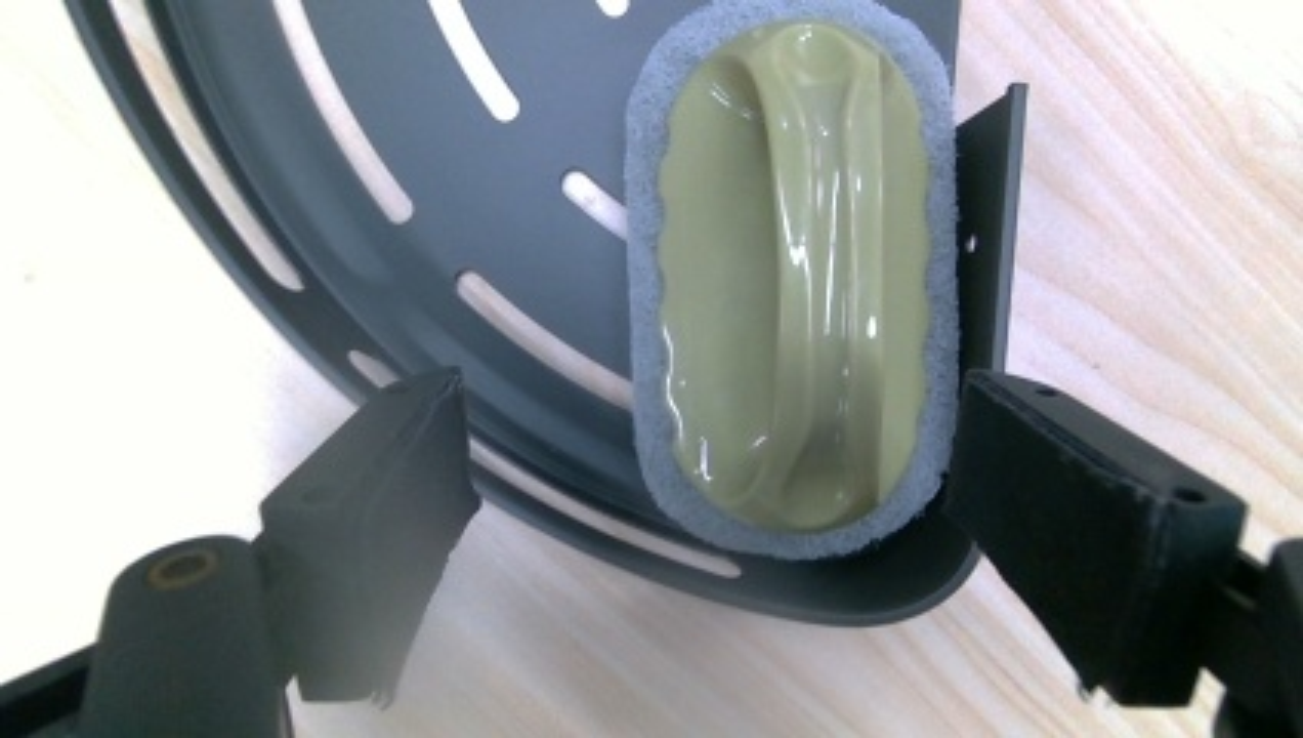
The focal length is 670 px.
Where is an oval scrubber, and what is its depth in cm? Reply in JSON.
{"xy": [788, 170], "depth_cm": 13.5}
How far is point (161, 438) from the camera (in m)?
0.192
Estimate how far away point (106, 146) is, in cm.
18.5
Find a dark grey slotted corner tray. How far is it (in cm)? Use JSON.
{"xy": [496, 222], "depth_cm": 18.4}
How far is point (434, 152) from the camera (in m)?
0.182
